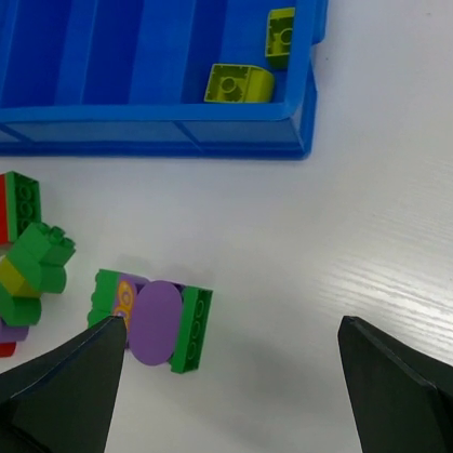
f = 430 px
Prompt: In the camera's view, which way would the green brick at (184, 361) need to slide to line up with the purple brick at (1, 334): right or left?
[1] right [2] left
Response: 2

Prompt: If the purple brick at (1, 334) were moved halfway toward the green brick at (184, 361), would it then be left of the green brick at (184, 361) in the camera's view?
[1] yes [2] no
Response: 1

